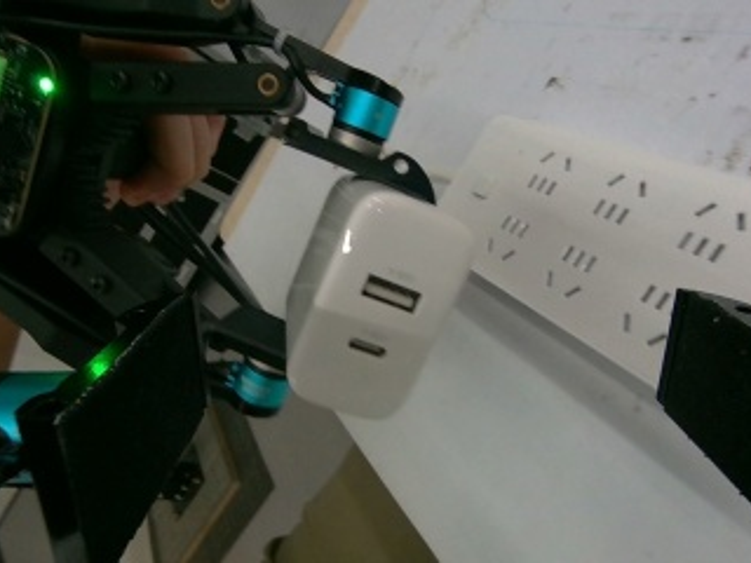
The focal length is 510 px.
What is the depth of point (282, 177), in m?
0.528
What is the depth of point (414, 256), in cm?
10.2
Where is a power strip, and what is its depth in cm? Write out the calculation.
Location: (681, 235)
Edges: (634, 374), (687, 167)
Span in pixels = √((687 - 634)² + (374 - 167)²) = 214 px
Actual span ≈ 8.9 cm
Depth = focal length · actual span / span in pixels = 510 · 8.9 / 214 = 21.2 cm
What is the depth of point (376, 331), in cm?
10.7
